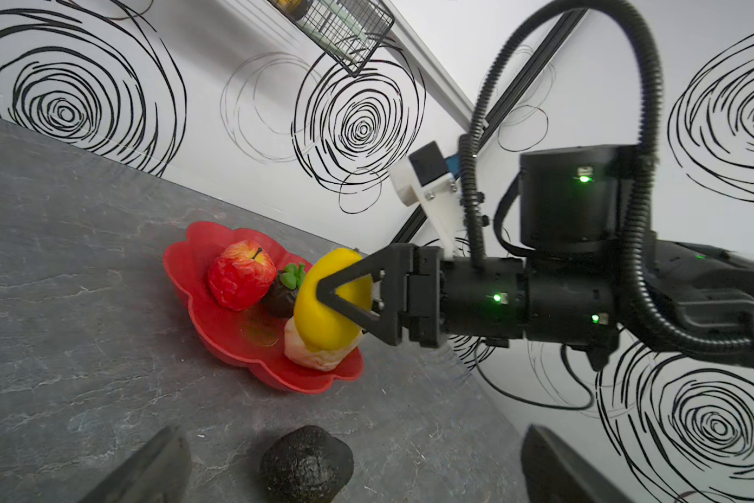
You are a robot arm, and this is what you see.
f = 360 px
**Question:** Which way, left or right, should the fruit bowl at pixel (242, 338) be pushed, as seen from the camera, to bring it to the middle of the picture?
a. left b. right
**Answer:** b. right

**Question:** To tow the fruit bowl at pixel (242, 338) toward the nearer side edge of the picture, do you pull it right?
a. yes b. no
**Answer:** b. no

